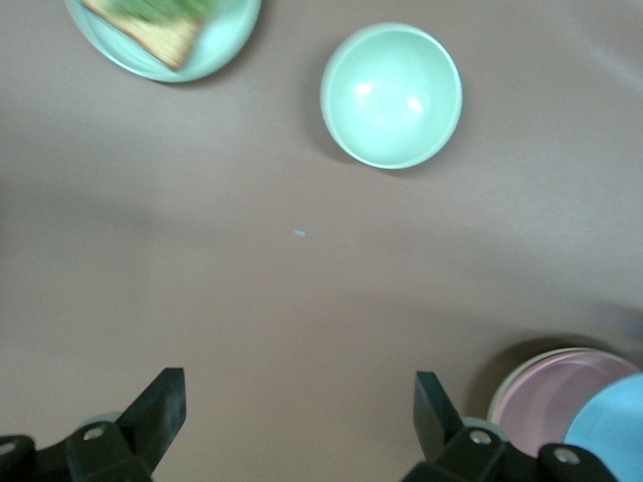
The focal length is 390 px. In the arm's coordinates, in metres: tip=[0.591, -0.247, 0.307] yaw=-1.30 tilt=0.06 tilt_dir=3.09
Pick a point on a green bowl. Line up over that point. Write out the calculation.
Green bowl: pixel (392, 95)
Where the gripper would land: (321, 260)
Gap right in the picture ~ 0.081 m
Gap up in the picture ~ 0.183 m
Picture right, in the arm's axes = (cos(yaw), sin(yaw)) = (cos(-1.30), sin(-1.30)) = (0.267, -0.964)
Picture up, in the arm's axes = (-sin(yaw), cos(yaw)) = (0.964, 0.267)
Move = gap right * picture right + gap up * picture up = 0.081 * (0.267, -0.964) + 0.183 * (0.964, 0.267) = (0.198, -0.029) m
Goal = tip + move = (0.591, -0.247) + (0.198, -0.029) = (0.789, -0.276) m
Distance to move = sqrt(0.198**2 + (-0.029)**2) = 0.200 m
Lined up before moving (within 0.02 m)? 0.200 >= 0.02, so no
